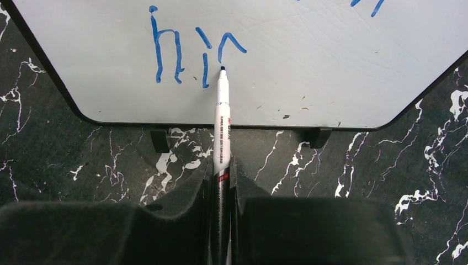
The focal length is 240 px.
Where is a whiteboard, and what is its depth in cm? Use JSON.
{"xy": [330, 62], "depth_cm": 17.2}
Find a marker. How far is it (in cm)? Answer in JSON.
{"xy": [221, 152], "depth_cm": 14.0}
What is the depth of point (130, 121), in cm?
21.0
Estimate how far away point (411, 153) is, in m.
0.294
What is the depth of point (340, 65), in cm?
17.5
